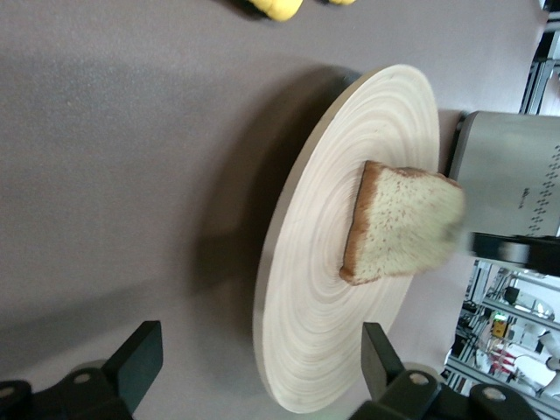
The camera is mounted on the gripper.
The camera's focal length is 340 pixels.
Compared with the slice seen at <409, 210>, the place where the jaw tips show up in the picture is lower.
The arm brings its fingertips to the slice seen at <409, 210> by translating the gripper 5.3 inches right, 2.0 inches up and 7.0 inches forward.
